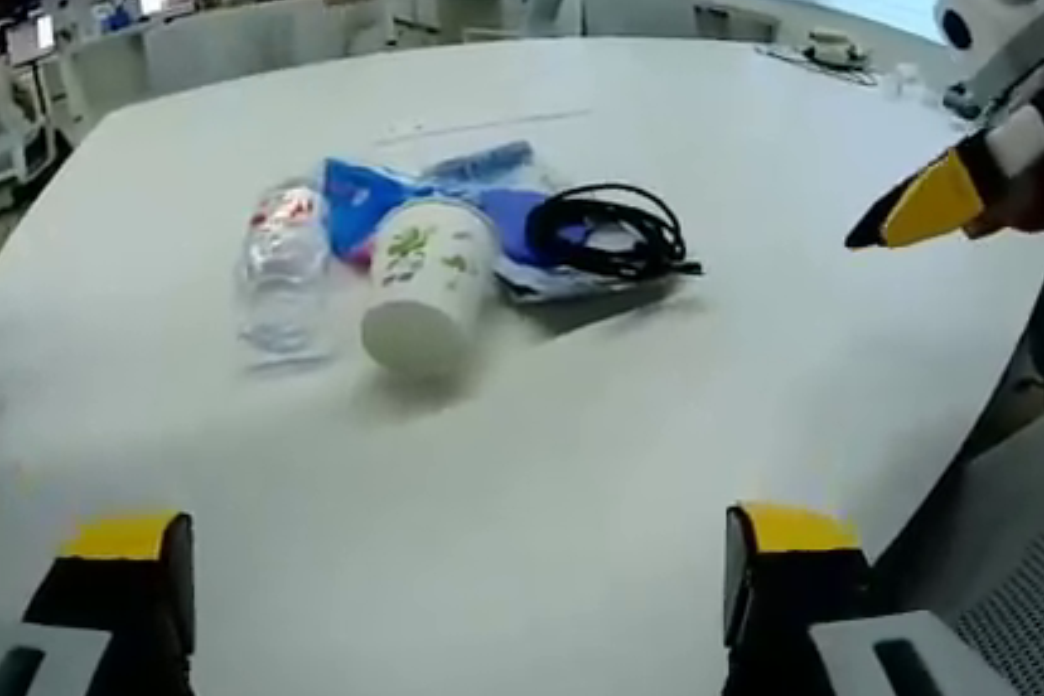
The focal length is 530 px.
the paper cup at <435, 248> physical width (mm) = 57
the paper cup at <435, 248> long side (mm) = 99
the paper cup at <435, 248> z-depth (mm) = 265
